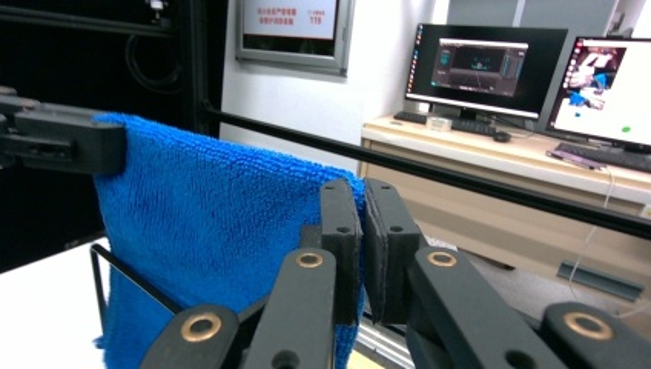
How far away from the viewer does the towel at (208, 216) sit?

About 0.16 meters

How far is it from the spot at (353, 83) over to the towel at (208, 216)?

About 1.30 meters

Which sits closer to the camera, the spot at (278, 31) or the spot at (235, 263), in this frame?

The spot at (235, 263)

